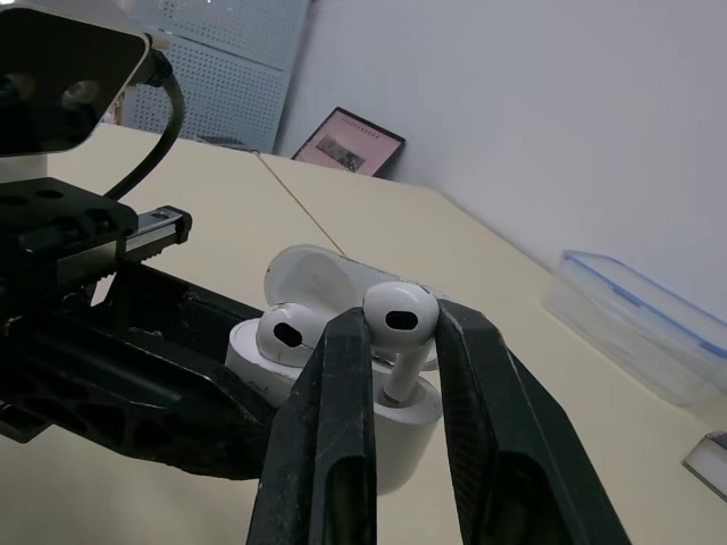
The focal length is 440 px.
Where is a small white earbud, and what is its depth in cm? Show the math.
Location: (291, 328)
Edge pixels: (276, 361), (300, 305)
Size in pixels = √((300 − 276)² + (361 − 305)²) = 61 px
Physical size ≈ 1.4 cm
Depth = focal length × physical size / size in pixels = 440 × 1.4 / 61 = 10.1 cm
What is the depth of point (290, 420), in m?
0.065
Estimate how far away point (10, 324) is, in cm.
9.6
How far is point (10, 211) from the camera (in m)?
0.100
